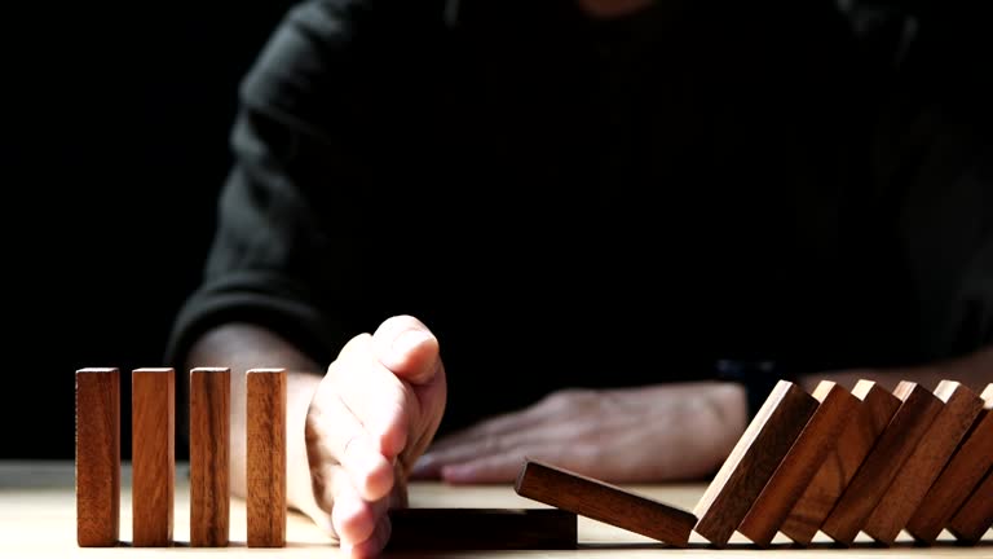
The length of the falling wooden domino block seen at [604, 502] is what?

Probably 72 millimetres.

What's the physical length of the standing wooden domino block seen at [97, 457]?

Probably 70 millimetres.

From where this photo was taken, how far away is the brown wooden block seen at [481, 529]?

Maybe 713 millimetres.

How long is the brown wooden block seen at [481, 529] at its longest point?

It's about 74 millimetres long.

